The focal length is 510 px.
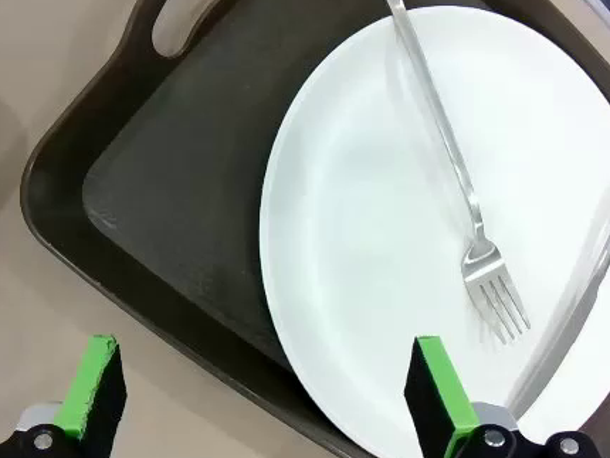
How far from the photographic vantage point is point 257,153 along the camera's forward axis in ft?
0.820

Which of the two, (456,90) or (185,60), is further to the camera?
(456,90)

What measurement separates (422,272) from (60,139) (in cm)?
18.4

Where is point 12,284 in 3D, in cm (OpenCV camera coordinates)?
(-13.9, 2.8, 21.8)

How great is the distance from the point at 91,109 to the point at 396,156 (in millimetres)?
149

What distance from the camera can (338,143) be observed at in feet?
0.802

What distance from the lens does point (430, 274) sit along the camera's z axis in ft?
0.845

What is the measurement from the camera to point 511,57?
27.4 centimetres

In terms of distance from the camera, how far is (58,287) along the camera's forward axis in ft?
0.736

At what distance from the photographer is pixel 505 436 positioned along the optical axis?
3.71 inches

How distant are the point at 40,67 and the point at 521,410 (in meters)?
0.314

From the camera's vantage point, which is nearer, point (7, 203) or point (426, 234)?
point (7, 203)

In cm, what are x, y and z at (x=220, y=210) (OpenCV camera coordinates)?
(-4.0, -0.9, 24.3)

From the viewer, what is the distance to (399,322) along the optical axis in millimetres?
250

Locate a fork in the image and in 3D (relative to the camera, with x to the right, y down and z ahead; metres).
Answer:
(483, 263), at (0.096, 0.019, 0.266)

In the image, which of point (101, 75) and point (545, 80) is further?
point (545, 80)

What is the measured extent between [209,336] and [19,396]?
10.1 cm

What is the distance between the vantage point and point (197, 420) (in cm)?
23.6
